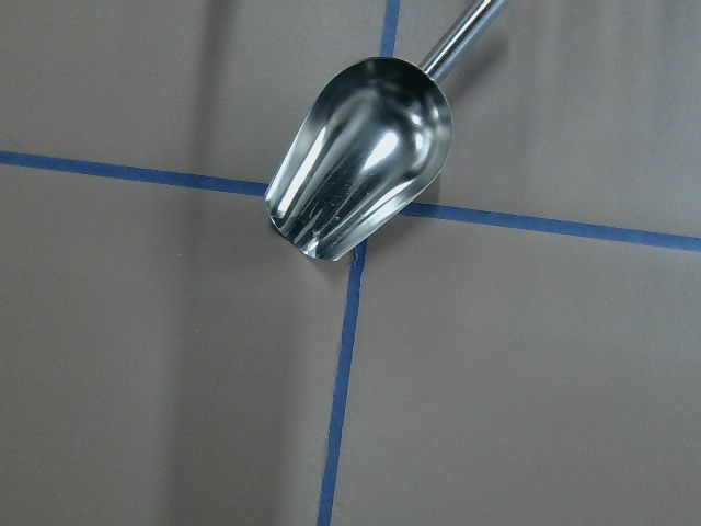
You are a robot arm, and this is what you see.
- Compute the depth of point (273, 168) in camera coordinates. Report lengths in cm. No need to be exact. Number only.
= 38
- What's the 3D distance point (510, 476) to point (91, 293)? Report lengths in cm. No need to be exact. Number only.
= 34
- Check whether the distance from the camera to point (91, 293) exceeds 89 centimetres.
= No
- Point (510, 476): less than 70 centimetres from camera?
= Yes
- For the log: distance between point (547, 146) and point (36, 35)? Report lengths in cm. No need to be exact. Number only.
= 39
